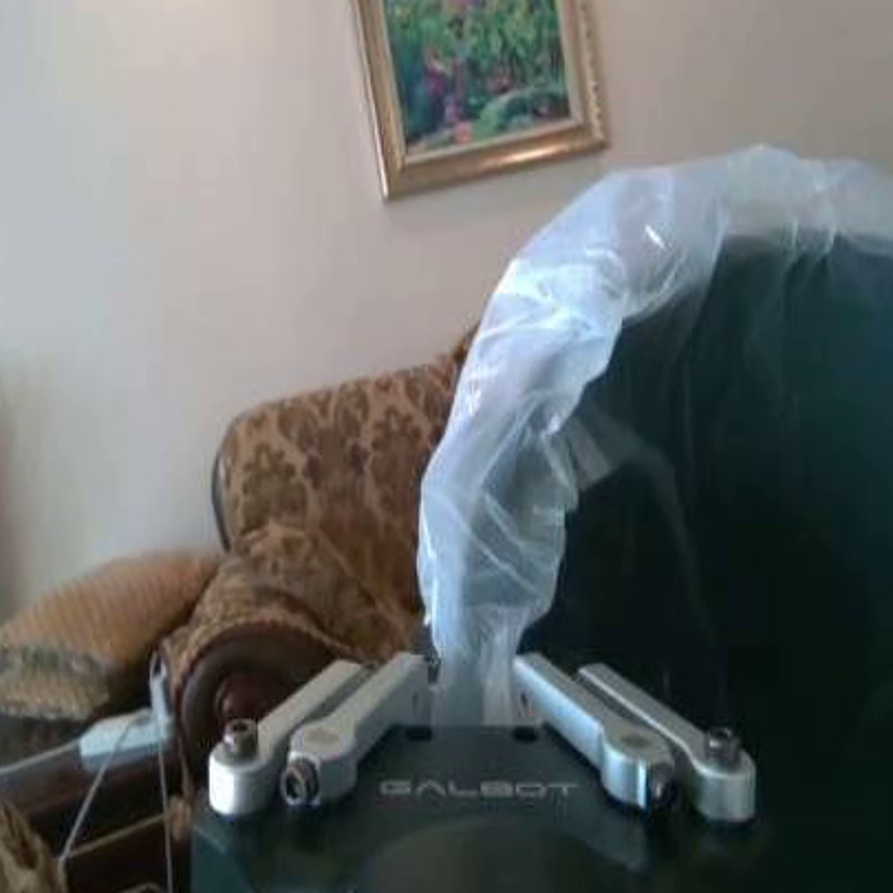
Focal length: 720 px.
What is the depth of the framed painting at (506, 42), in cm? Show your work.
Physical size ≈ 80.7 cm
Endpoints: (365, 64), (589, 30)
Apparent size = sqrt((589 - 365)^2 + (64 - 30)^2) = 227 px
Distance from the camera = focal length * physical size / apparent size = 720 * 80.7 / 227 = 256.0 cm
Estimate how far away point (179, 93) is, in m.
2.263
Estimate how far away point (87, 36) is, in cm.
220.8
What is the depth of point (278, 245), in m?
2.325
